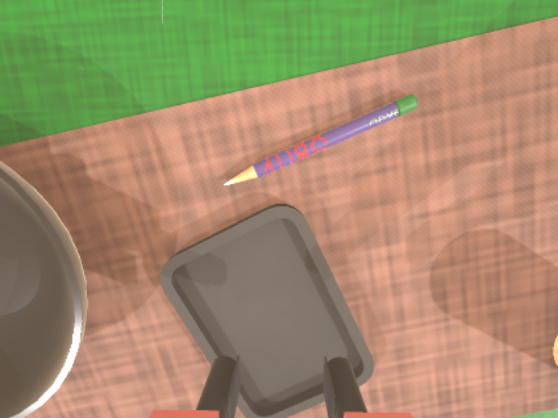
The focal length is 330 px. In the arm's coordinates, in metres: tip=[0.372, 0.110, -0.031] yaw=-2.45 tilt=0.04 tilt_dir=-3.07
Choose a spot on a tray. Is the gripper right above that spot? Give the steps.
Tray: at (267, 310)
Going straight down, the gripper lands at: (278, 317)
Offset right in the picture ~ -0.007 m
Offset up in the picture ~ 0.004 m
Picture right, in the arm's axes = (cos(yaw), sin(yaw)) = (cos(-2.45), sin(-2.45)) = (-0.770, -0.638)
Picture up, in the arm's axes = (-sin(yaw), cos(yaw)) = (0.638, -0.770)
Move = offset right * picture right + offset up * picture up = -0.007 * (-0.770, -0.638) + 0.004 * (0.638, -0.770) = (0.008, 0.001) m
Target = tip + move = (0.372, 0.110) + (0.008, 0.001) = (0.380, 0.111) m
Distance to move = sqrt(0.008**2 + 0.001**2) = 0.008 m
Lined up (within 0.02 m)? 0.008 < 0.02, so yes
